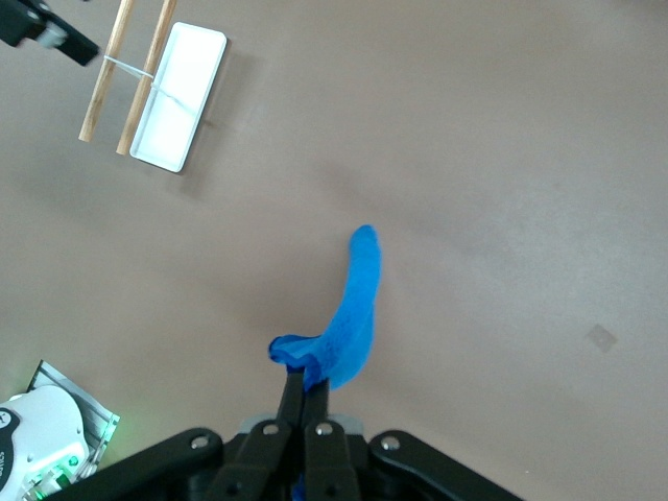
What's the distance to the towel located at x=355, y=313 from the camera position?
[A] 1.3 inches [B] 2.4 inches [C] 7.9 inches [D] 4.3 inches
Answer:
C
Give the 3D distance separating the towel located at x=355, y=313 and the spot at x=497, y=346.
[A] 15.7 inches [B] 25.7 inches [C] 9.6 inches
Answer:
A
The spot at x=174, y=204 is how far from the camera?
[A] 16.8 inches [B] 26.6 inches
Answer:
B
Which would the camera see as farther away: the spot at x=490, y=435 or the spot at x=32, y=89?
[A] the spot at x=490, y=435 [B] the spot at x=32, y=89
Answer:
B
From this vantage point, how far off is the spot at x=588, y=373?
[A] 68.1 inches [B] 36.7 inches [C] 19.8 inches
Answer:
C
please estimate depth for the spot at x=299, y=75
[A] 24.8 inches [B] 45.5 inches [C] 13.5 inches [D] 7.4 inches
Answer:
A
